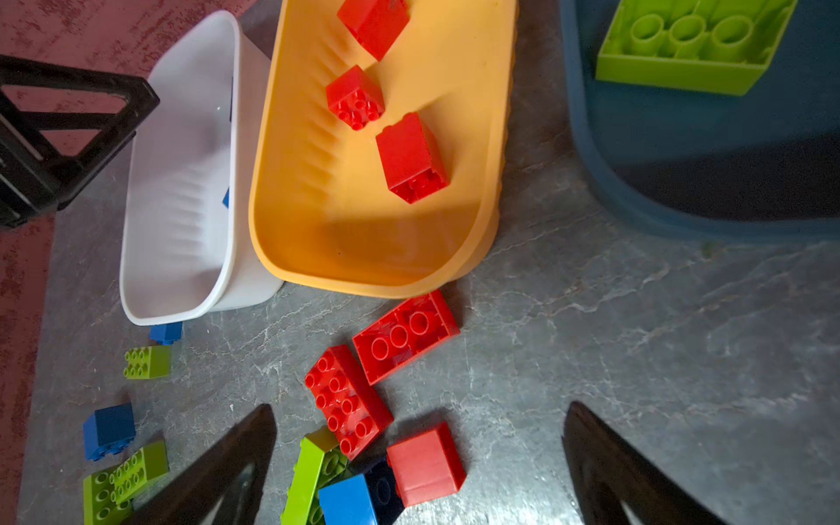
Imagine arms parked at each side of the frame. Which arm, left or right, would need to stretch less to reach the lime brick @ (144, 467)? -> Left
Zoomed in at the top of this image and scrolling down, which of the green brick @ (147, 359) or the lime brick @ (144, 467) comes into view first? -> The green brick
